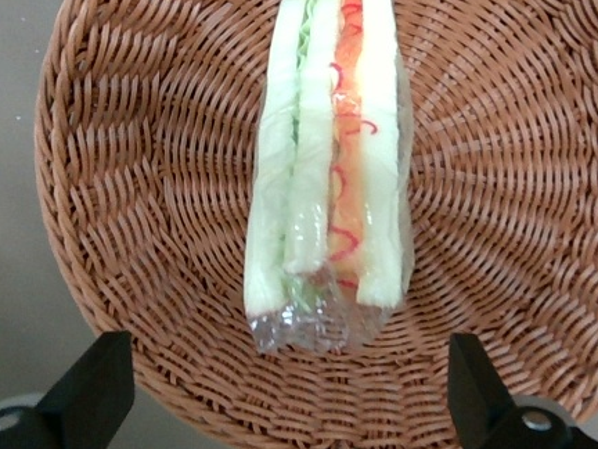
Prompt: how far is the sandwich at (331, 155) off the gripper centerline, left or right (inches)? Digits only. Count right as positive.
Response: 0.4

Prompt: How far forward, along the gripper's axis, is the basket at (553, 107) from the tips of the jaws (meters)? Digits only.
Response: 0.104

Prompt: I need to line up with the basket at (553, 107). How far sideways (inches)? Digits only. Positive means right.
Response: 4.6

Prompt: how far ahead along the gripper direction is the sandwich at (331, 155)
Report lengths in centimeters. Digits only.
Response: 2.2

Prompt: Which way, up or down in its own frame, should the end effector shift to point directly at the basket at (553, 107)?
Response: up

